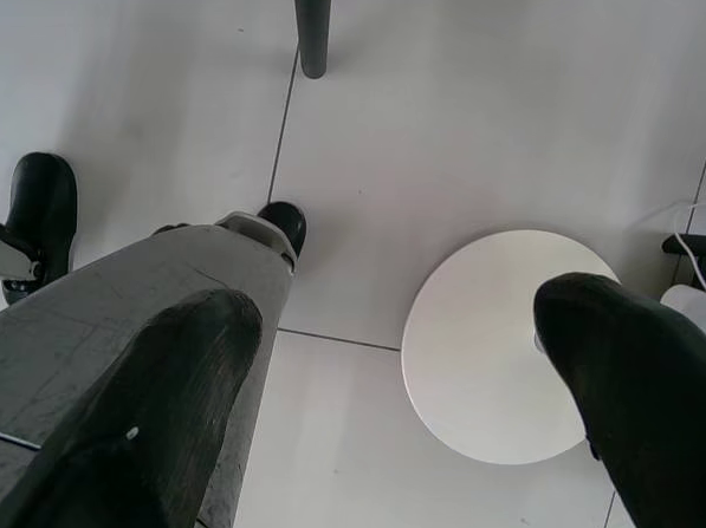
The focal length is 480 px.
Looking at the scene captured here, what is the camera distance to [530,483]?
2.182 feet

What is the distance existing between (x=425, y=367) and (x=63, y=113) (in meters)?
0.554

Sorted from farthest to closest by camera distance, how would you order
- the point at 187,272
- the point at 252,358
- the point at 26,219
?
1. the point at 26,219
2. the point at 187,272
3. the point at 252,358

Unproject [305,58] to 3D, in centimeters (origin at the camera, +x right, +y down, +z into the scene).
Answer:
(-4.9, -21.2, 48.5)

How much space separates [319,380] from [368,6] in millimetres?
478

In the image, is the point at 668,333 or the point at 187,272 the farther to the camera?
the point at 187,272

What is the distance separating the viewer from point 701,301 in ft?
1.730

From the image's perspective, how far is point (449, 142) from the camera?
60.3cm

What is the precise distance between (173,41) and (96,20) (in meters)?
0.092

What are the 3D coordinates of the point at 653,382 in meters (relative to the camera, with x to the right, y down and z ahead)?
(0.044, 0.017, 0.069)

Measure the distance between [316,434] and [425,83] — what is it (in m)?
0.477

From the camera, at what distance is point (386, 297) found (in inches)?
24.82

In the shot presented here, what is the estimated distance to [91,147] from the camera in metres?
0.589

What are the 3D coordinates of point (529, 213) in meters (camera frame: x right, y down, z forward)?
(0.229, -0.067, 0.618)

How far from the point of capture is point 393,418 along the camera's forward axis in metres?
0.643

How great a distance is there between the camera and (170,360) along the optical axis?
69 mm

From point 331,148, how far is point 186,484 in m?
0.555

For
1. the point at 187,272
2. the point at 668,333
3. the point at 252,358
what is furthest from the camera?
the point at 187,272

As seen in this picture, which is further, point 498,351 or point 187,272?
point 498,351

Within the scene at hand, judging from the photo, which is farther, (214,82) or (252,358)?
(214,82)

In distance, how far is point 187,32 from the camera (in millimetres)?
578

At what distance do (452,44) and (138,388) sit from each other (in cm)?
61.5

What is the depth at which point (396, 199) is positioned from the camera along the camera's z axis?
2.008 ft
